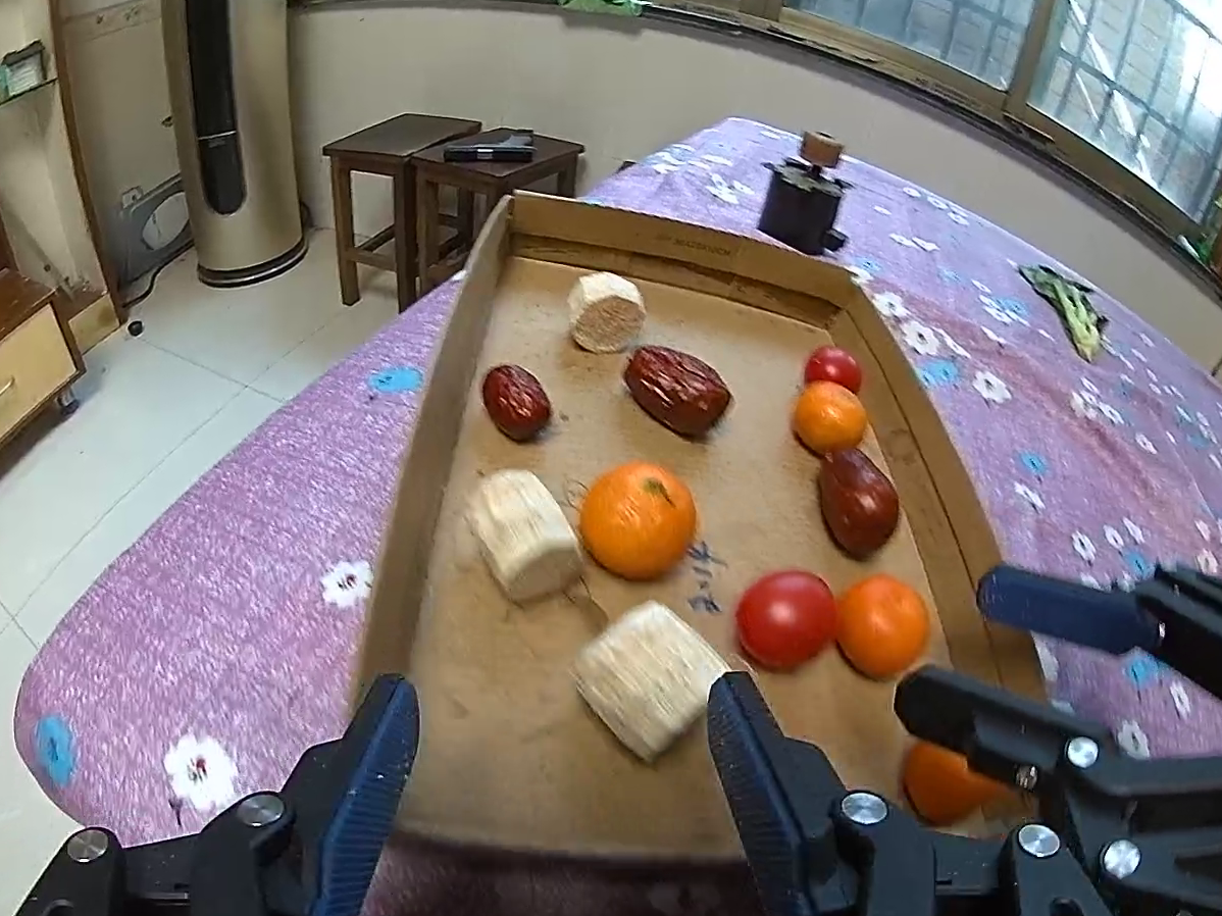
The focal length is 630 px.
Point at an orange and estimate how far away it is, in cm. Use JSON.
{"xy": [634, 510], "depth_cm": 17.9}
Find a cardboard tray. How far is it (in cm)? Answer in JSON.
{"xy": [516, 763], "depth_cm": 15.7}
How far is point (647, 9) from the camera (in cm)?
105.8
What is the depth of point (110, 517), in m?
1.08
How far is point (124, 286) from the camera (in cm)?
157.3
